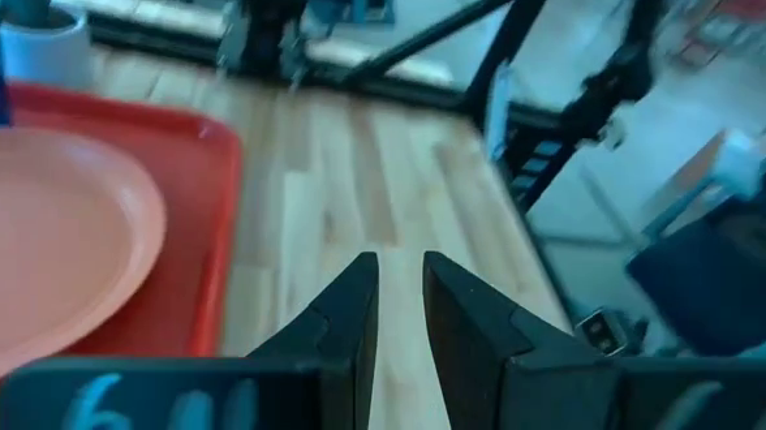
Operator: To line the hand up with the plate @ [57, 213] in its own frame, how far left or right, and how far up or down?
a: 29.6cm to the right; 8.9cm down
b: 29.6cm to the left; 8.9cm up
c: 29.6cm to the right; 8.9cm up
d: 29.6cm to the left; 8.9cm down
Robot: d
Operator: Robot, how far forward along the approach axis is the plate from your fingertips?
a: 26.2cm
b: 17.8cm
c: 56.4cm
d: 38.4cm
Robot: a
